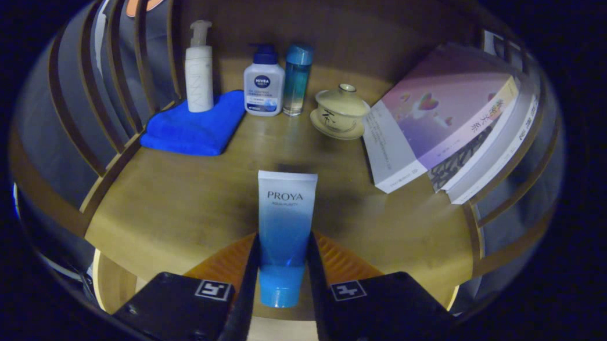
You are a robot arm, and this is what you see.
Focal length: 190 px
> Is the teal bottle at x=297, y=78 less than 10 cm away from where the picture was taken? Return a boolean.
false
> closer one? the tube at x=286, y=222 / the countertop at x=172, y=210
The tube, I think.
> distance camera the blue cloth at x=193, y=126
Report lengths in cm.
Maybe 20.7 cm.
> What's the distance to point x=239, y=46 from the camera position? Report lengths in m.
It's roughly 0.221 m from the lens.
